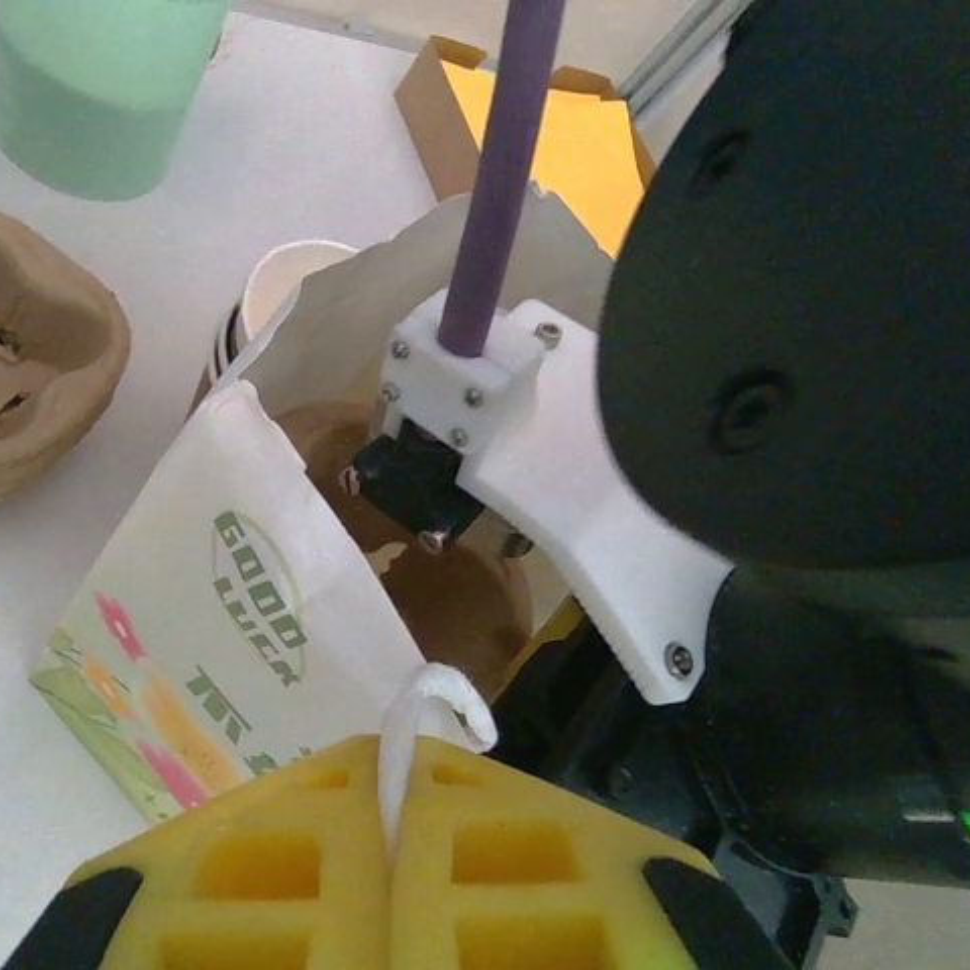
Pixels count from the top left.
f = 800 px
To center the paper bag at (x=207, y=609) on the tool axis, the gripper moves 4.1 cm to the left and 3.0 cm down.
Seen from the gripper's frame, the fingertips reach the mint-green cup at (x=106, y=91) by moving 13.9 cm to the left, 7.8 cm up and 36.4 cm forward.
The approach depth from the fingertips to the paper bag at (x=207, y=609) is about 7.8 cm.
